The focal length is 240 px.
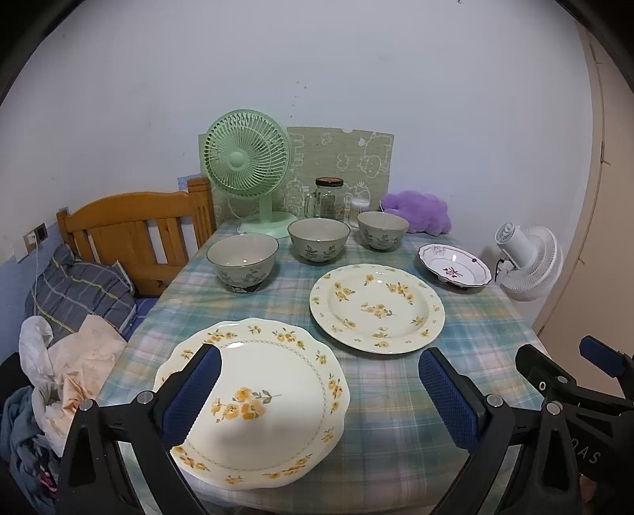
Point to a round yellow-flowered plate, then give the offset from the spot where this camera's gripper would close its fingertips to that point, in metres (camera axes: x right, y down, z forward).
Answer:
[376, 307], offset (0.092, 0.016, 0.255)

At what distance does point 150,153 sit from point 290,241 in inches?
24.16

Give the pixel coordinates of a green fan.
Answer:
[248,157]

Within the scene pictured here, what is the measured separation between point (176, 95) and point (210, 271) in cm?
61.2

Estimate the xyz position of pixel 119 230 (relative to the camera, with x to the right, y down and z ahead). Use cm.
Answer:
(-80.7, -18.5, 72.4)

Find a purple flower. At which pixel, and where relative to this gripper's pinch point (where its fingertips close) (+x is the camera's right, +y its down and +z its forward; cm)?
(419, 211), offset (28.9, -22.2, 51.7)

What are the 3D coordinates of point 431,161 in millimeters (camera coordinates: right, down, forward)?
(354, -363, 647)

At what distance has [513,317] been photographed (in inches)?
14.31

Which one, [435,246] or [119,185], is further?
[119,185]

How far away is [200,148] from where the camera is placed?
24.51 inches

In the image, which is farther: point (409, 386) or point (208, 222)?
point (208, 222)

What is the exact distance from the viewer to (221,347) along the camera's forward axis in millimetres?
287

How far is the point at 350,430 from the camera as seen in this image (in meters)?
0.219

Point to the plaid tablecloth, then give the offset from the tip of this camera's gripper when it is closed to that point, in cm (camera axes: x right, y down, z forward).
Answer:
(396, 396), offset (9.1, 10.8, 12.3)

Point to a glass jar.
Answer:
(329, 197)

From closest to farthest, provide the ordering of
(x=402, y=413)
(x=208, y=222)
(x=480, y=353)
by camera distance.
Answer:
1. (x=402, y=413)
2. (x=480, y=353)
3. (x=208, y=222)

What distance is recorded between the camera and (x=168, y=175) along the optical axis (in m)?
0.659

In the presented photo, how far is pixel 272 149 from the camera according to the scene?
0.450 metres

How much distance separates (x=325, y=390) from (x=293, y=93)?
0.717 m

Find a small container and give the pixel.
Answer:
[358, 208]

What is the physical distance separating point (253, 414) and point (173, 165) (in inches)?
30.83

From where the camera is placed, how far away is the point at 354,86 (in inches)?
21.03

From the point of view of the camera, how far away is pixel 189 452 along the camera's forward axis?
165mm
